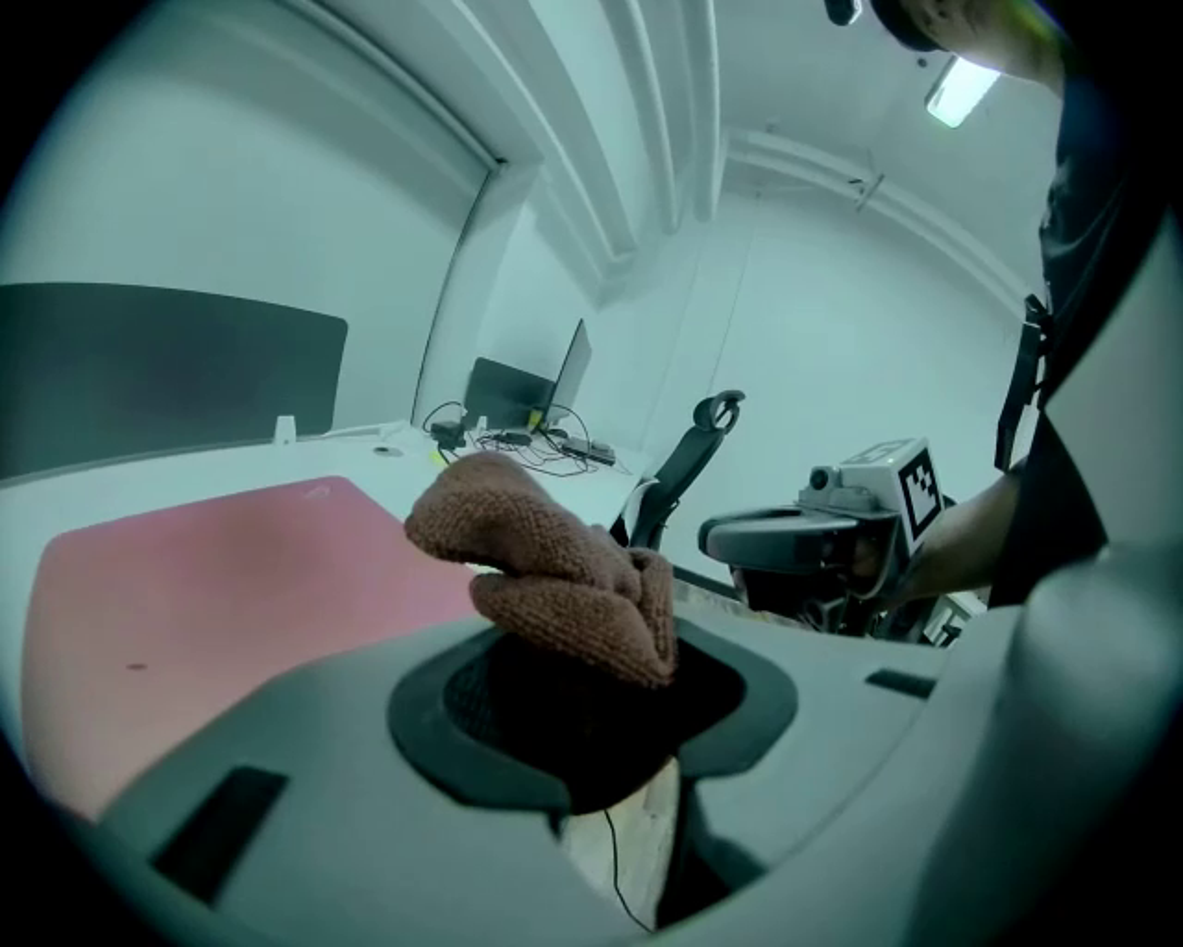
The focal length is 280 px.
### Not the length, the width: how wide is the brown cloth at x=581, y=596? Use a full sentence.
For the brown cloth at x=581, y=596, the width is 0.032 metres.

### Guess how far the brown cloth at x=581, y=596 is from the lens. Use a full sentence.
From the lens, the brown cloth at x=581, y=596 is about 0.064 metres away.

